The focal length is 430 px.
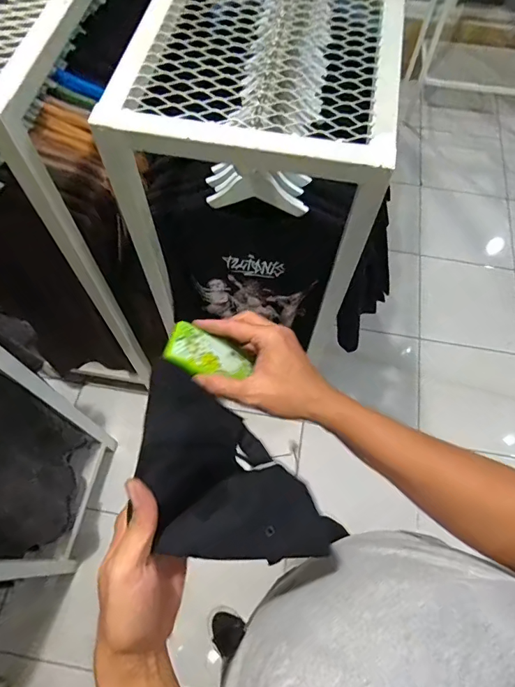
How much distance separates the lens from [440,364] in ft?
5.128

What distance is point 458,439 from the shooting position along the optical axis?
1.536 metres

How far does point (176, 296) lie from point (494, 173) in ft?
5.759

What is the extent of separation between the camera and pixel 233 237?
0.878 meters

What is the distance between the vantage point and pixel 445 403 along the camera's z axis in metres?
1.548

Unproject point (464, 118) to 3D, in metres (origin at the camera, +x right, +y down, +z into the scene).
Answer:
(0.990, -1.077, 2.054)

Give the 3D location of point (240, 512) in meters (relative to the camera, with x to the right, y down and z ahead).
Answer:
(-0.014, 0.134, 0.342)

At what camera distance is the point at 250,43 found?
629mm

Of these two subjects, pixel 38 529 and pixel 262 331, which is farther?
pixel 38 529

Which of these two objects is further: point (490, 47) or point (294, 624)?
point (490, 47)

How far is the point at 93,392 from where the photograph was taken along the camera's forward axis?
4.987ft

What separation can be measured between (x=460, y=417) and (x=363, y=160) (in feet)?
4.169

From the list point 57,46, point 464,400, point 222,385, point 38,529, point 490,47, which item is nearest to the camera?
point 222,385

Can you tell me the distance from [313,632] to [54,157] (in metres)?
0.849

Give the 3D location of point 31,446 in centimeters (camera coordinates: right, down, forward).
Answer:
(-49.0, 22.3, 93.0)

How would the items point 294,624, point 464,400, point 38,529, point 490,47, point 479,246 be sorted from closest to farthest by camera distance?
point 294,624 → point 38,529 → point 464,400 → point 479,246 → point 490,47

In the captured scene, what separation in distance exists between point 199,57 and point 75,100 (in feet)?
1.173

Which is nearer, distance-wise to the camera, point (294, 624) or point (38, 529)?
point (294, 624)

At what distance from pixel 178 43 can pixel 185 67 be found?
0.056m

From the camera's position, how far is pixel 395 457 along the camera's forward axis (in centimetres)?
39.1

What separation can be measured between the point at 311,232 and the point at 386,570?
63.7 centimetres

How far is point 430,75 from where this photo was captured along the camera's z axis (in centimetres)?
199.4

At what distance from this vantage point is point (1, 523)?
892 millimetres
